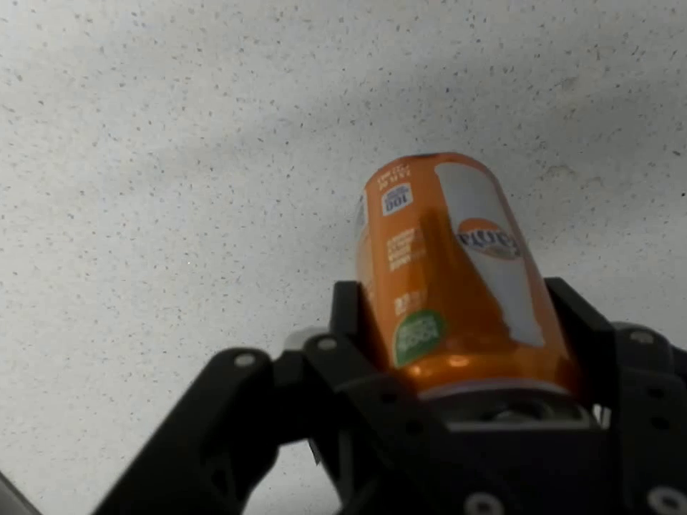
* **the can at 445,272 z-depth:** 13.5 centimetres
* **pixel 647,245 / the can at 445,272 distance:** 35.1 centimetres
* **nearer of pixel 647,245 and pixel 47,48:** Pixel 47,48
